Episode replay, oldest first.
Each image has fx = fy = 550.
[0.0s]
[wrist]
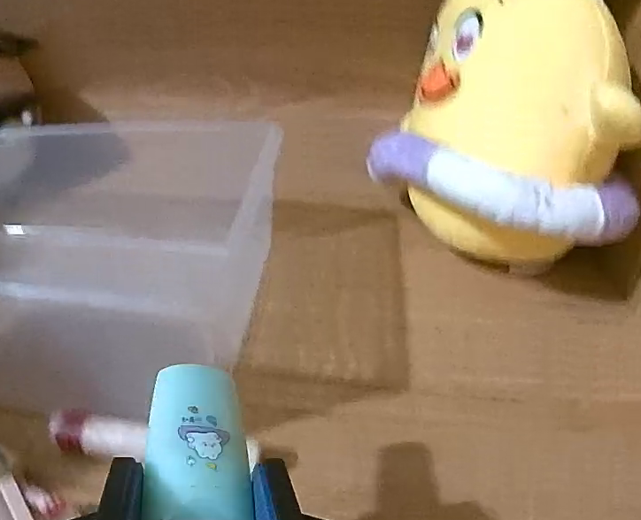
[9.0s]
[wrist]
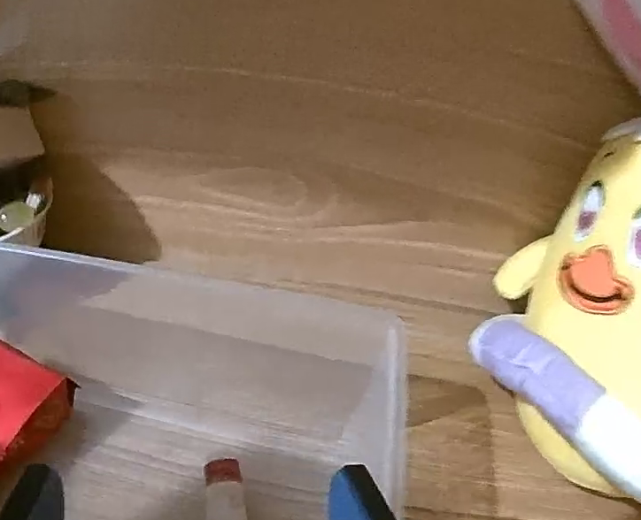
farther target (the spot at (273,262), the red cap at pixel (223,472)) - the spot at (273,262)
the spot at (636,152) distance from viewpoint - 21 cm
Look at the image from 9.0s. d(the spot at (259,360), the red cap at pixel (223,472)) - 5 cm
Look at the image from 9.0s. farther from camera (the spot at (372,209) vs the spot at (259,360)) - the spot at (372,209)
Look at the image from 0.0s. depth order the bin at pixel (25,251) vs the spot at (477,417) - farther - the bin at pixel (25,251)
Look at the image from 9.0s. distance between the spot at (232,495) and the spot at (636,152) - 23 cm
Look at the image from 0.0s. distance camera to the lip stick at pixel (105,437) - 18 cm
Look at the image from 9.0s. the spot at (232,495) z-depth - 20 cm
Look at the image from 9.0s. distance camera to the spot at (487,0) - 26 cm
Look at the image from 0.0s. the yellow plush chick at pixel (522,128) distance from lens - 25 cm
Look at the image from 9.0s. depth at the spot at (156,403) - 24 cm
